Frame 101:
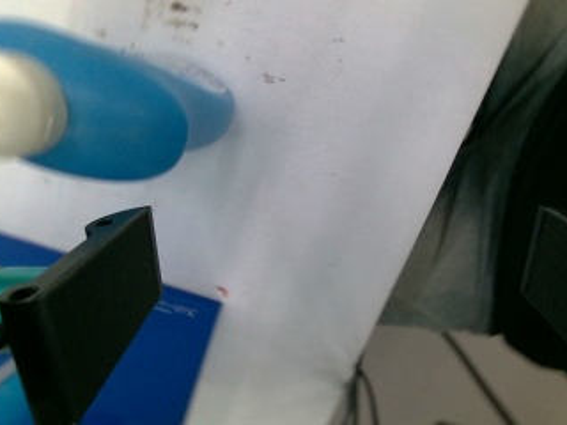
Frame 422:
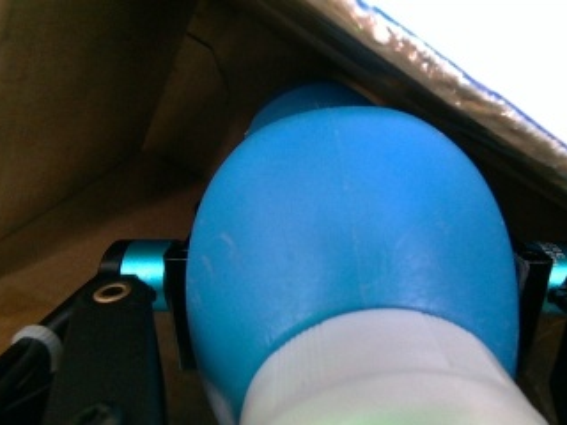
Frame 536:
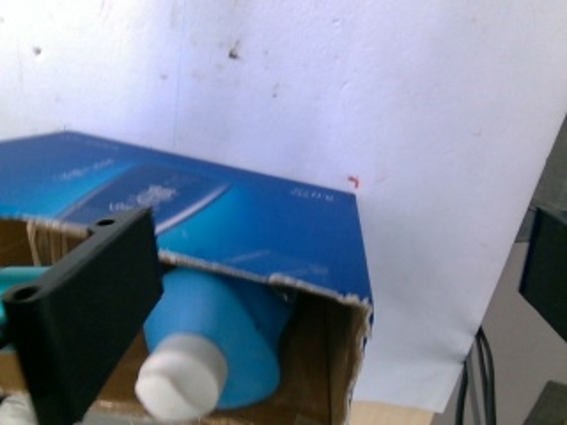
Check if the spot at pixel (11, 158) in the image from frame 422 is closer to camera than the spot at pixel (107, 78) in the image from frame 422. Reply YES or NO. YES
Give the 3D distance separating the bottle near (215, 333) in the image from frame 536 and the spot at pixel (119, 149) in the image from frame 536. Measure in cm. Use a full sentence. The bottle near (215, 333) in the image from frame 536 and the spot at pixel (119, 149) in the image from frame 536 sit about 19.8 centimeters from each other.
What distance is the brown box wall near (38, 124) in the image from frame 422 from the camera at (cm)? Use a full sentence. From the look of it, the brown box wall near (38, 124) in the image from frame 422 is 10.4 centimeters from the camera.
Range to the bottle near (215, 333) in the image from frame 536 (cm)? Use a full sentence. The distance between the lens and the bottle near (215, 333) in the image from frame 536 is 16.5 centimeters.
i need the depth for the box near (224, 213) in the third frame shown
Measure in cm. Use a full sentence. The camera is separated from the box near (224, 213) in the third frame shown by 22.2 centimeters.
